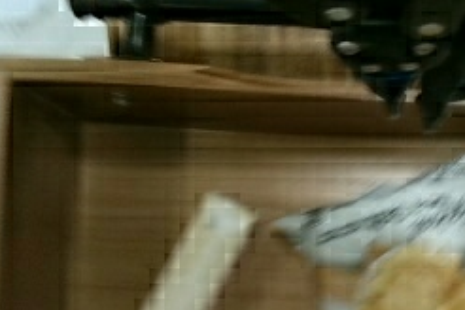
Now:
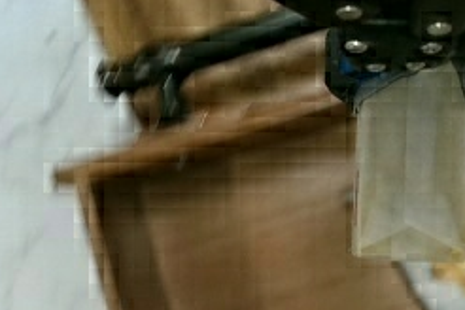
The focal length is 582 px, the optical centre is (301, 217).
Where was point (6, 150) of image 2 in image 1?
out of view
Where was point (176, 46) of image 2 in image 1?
out of view
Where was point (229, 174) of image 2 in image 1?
[186, 143]
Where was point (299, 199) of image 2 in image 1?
[249, 195]
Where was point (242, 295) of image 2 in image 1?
[151, 276]
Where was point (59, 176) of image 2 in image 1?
out of view
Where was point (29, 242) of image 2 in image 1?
out of view
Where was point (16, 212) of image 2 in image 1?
out of view
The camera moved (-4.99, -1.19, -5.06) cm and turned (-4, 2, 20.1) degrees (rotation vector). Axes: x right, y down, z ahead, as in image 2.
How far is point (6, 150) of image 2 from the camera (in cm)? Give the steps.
Match in image 1: out of view, so can't triangulate
Depth ≈ 46.5 cm
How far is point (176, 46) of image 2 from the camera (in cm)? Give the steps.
Match in image 1: out of view, so can't triangulate
Depth ≈ 36.7 cm
